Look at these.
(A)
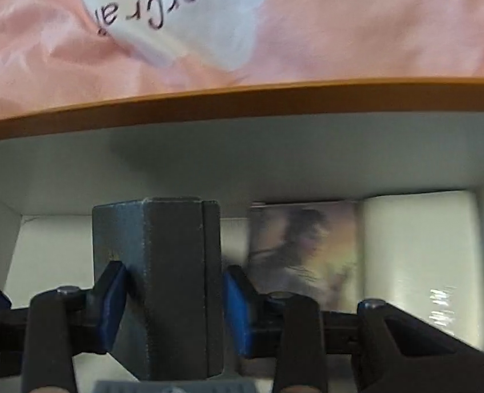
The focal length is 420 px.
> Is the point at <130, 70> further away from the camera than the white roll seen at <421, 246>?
yes
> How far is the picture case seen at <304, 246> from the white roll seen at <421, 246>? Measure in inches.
2.2 inches
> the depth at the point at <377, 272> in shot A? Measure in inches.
7.5 inches
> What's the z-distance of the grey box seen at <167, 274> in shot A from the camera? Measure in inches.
5.0 inches
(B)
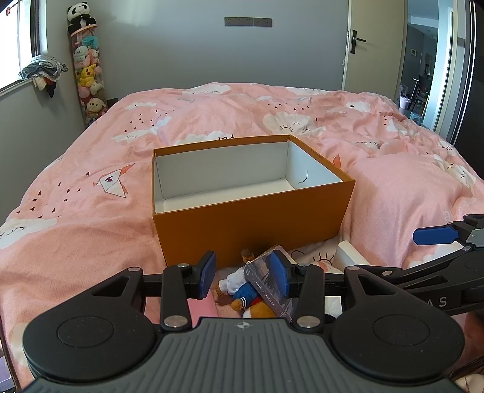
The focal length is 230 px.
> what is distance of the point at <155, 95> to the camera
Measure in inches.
41.2 inches
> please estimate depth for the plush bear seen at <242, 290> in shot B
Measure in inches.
10.3 inches
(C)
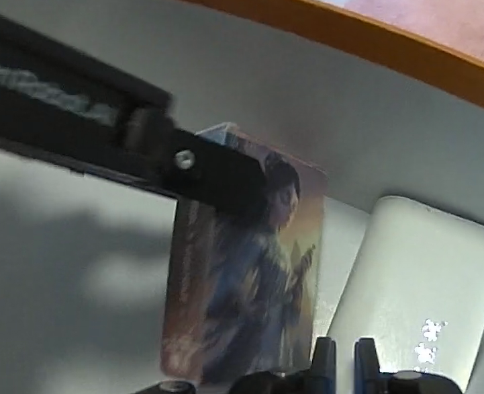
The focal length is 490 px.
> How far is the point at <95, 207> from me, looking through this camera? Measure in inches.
9.7 inches
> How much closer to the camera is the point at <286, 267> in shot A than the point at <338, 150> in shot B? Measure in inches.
12.4 inches
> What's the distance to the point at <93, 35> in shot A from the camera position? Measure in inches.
11.4 inches
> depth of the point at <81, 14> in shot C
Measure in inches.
8.0 inches
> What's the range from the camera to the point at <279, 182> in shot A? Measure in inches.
7.7 inches
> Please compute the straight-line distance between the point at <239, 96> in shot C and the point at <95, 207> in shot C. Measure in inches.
3.8 inches
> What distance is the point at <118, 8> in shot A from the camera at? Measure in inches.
10.6 inches
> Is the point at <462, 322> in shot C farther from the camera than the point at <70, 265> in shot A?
no
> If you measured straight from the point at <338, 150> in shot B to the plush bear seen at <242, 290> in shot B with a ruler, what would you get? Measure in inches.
16.6 inches
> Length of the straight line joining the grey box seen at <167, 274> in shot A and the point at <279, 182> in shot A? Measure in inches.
3.3 inches
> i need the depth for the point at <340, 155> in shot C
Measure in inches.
7.9 inches
